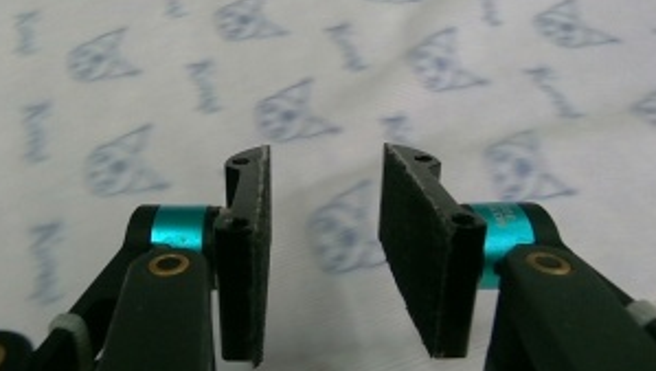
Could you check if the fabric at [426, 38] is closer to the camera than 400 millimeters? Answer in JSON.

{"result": true}

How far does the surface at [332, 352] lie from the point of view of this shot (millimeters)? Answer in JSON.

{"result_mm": 125}

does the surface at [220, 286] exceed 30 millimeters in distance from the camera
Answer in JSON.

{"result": true}

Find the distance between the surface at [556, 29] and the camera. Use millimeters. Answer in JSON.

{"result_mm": 192}

